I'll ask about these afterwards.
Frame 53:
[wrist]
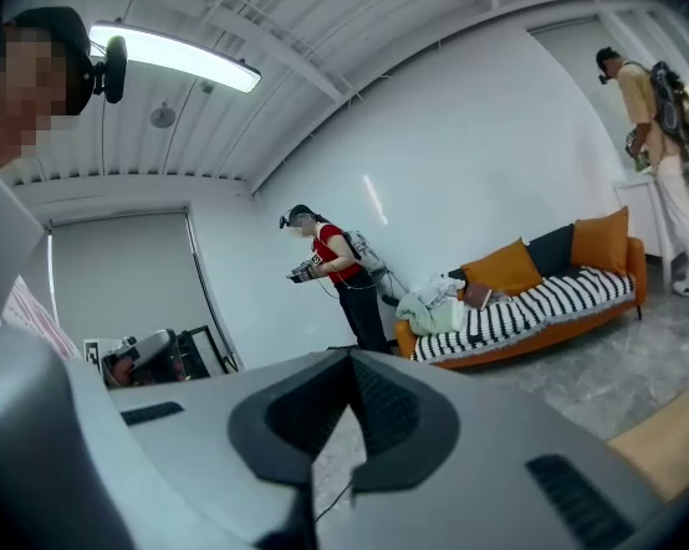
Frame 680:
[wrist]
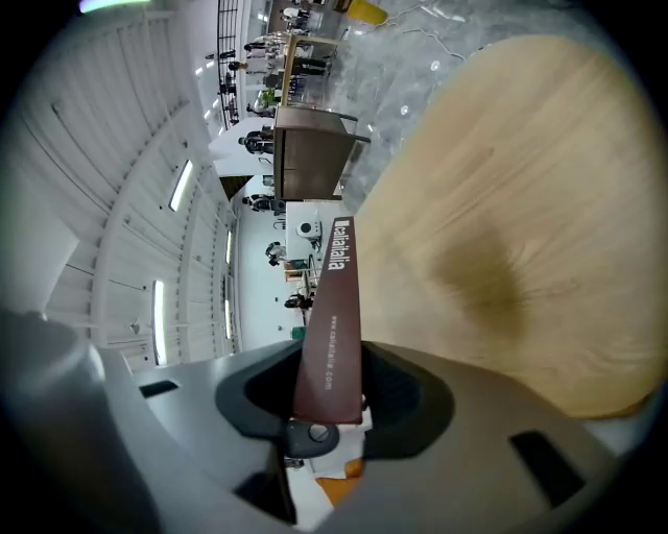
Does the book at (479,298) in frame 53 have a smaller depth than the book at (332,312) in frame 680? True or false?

False

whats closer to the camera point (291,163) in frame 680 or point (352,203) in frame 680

Point (291,163) in frame 680

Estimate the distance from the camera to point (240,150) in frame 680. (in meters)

2.95 m

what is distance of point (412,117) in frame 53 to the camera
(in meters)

1.25 m

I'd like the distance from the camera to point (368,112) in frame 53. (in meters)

1.43 m

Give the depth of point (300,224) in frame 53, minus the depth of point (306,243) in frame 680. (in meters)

-1.56 m

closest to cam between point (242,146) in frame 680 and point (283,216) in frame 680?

Point (242,146) in frame 680

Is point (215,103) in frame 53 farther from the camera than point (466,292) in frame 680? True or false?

True

